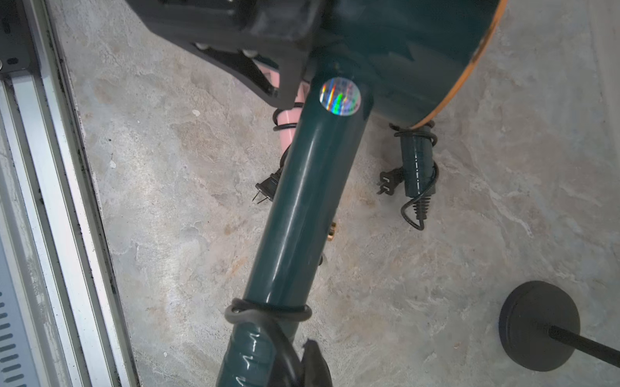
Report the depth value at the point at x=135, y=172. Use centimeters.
29.8
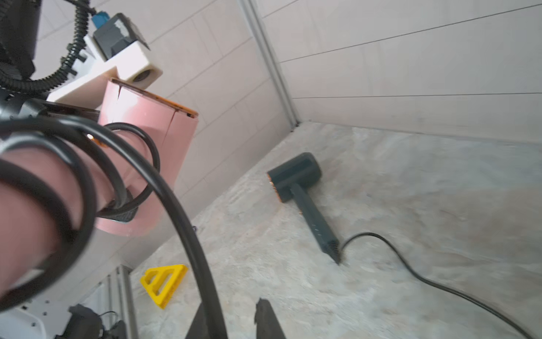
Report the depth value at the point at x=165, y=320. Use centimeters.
48.7
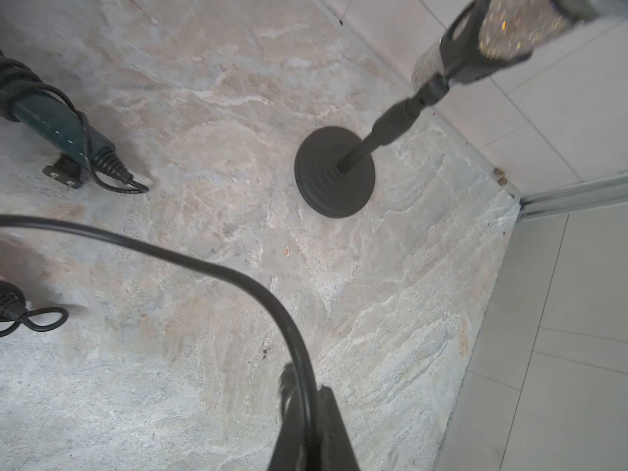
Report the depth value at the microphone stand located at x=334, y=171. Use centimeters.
35.7
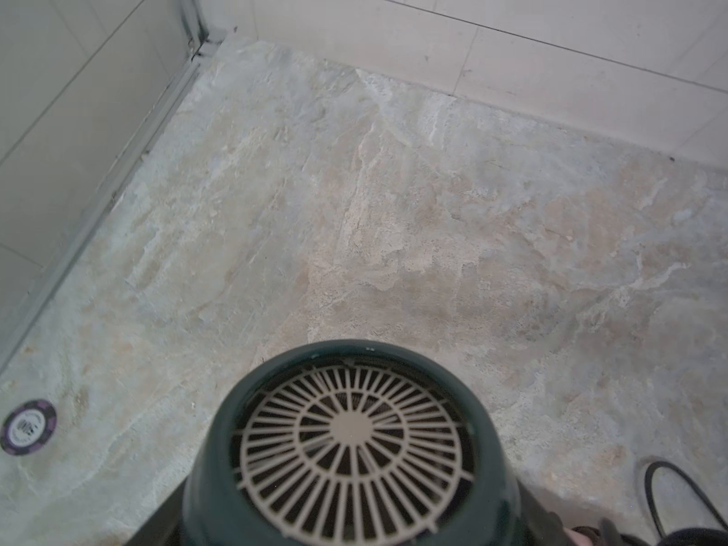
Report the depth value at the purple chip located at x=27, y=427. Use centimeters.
23.4
